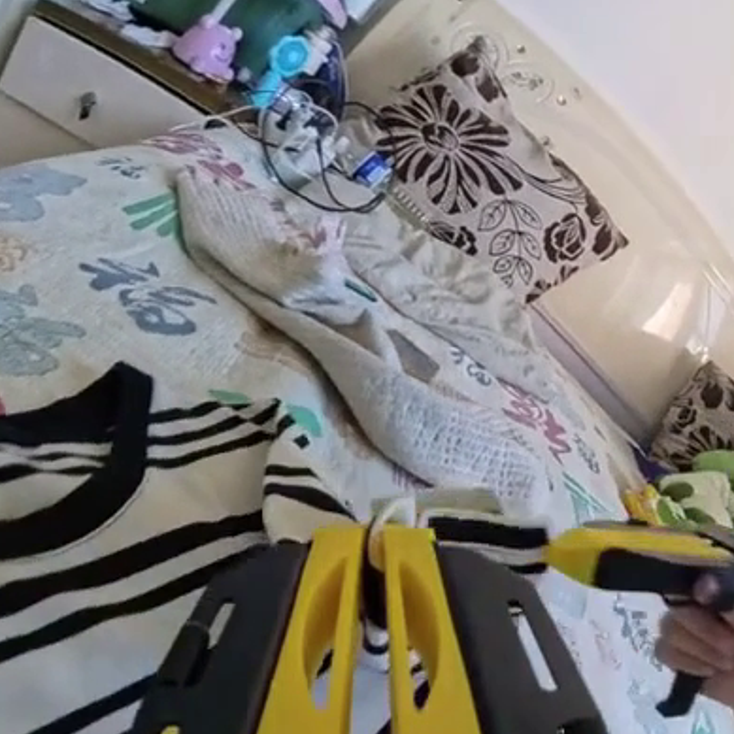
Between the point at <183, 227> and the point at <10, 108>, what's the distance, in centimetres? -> approximately 80.5 cm
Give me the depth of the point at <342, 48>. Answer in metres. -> approximately 1.230 m
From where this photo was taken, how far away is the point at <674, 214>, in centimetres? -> approximately 137.1 cm
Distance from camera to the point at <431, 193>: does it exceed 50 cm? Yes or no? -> yes
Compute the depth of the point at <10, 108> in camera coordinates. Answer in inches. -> approximately 36.4 in
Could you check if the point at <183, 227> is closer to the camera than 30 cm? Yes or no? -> no
